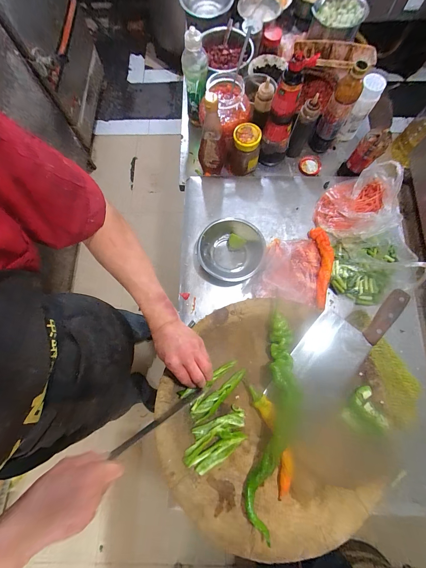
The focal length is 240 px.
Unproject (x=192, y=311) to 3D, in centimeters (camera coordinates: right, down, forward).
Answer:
(-5.2, 6.9, 60.2)

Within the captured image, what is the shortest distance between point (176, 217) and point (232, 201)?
2.990 feet

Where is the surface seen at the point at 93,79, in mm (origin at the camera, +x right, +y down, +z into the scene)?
(-786, -1348, 1595)

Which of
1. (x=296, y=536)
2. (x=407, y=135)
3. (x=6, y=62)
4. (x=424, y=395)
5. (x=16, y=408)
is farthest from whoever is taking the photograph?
(x=407, y=135)

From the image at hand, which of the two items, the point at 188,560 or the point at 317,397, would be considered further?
the point at 188,560

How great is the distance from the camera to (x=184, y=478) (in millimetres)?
407

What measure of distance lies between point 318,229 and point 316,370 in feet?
1.154

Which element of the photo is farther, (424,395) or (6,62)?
(6,62)

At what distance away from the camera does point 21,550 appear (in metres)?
0.243

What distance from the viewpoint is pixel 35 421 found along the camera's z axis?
339 millimetres

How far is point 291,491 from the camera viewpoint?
40.3cm

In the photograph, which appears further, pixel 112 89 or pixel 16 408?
pixel 112 89

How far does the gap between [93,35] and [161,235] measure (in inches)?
58.02

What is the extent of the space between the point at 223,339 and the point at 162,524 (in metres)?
1.217

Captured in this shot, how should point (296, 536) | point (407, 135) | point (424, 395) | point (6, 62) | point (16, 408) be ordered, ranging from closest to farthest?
1. point (16, 408)
2. point (296, 536)
3. point (424, 395)
4. point (6, 62)
5. point (407, 135)

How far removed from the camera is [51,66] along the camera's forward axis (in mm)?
1088

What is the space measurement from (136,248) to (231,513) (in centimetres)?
46.0

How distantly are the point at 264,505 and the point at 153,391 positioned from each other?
0.964 m

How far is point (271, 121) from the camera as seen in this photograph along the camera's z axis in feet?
2.071

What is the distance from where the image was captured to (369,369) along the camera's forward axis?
1.470 feet

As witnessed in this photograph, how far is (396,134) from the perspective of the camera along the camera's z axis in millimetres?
1741

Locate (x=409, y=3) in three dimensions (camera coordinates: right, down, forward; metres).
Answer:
(1.184, -1.693, 1.462)

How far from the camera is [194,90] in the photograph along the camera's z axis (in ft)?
2.177
